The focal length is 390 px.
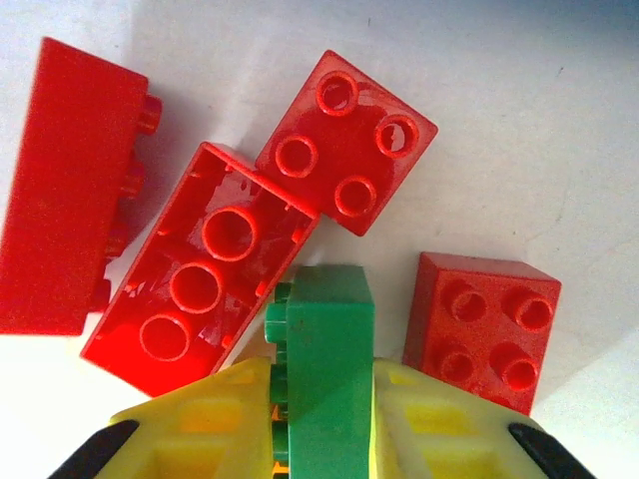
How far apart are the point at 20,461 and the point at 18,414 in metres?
0.018

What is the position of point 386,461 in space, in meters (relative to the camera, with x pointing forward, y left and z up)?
(0.060, -0.011, -0.034)

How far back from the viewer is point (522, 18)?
0.332 ft

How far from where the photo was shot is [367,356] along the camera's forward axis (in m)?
0.077

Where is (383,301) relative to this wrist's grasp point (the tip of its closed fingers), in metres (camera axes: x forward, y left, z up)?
(0.024, -0.019, 0.015)

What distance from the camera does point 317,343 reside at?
7.7 cm

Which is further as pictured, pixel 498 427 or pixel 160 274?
pixel 160 274

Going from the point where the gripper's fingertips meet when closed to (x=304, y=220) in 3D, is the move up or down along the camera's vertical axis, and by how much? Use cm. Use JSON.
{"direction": "up", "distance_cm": 3.8}

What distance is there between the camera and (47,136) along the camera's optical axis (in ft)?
0.255

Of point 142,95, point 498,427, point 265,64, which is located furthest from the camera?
point 265,64

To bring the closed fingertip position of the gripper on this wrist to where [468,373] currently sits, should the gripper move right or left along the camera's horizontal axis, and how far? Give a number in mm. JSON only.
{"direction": "right", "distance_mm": 36}

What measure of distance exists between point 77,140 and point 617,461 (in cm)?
18.1

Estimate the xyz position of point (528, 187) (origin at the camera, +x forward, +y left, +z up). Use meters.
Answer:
(0.110, -0.060, 0.015)

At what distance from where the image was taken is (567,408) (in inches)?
4.88

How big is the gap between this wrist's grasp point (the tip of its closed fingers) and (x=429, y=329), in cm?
2.9

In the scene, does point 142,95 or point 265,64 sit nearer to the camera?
point 142,95

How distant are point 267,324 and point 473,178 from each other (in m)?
0.070

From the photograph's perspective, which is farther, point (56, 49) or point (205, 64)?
point (205, 64)

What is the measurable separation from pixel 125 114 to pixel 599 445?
168 mm

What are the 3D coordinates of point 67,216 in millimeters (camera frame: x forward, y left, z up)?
(84, 54, 5)

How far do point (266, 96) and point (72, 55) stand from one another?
0.046m

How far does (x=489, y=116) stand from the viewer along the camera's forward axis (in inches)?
4.19

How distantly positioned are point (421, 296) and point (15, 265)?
0.317 feet

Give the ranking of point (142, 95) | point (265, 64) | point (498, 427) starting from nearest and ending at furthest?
point (498, 427)
point (142, 95)
point (265, 64)

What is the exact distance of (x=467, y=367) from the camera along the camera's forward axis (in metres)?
0.098

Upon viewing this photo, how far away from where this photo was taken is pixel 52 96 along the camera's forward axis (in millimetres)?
76

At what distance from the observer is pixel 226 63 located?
4.14 inches
